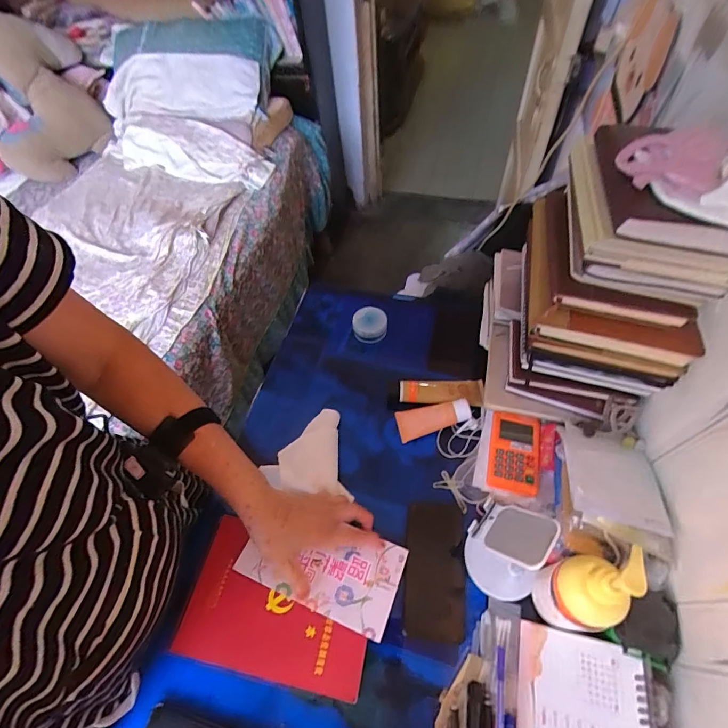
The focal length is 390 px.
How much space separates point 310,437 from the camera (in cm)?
60.9

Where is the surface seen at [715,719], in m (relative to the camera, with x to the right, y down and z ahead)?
(0.306, 0.310, 0.340)

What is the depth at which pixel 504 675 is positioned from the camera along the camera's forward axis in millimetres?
443

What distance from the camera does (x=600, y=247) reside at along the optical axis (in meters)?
0.399

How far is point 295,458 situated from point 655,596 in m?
0.465

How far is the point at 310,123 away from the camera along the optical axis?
186.0cm

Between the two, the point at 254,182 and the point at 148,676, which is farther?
the point at 254,182

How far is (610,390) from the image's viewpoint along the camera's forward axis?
0.531 m

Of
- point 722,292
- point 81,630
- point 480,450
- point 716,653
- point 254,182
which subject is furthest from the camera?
point 254,182

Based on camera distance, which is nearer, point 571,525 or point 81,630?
point 81,630

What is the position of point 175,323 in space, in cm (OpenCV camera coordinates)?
(-54.9, -11.7, 113.7)

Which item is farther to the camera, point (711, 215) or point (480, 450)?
point (480, 450)

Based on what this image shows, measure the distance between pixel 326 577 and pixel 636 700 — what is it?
336mm

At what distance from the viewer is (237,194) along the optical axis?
147.0 centimetres

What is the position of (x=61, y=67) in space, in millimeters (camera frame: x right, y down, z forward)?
(-1263, -1236, 1627)

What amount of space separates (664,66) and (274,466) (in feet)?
2.898

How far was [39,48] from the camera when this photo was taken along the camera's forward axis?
1595 mm

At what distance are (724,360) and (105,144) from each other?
2.166 m

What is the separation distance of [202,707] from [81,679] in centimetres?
17.5

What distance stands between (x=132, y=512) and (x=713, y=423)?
1.978 feet

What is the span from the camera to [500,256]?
0.711 metres

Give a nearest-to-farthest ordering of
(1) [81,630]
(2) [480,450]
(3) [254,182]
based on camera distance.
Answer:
(1) [81,630] → (2) [480,450] → (3) [254,182]

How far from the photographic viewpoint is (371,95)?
6.663 ft
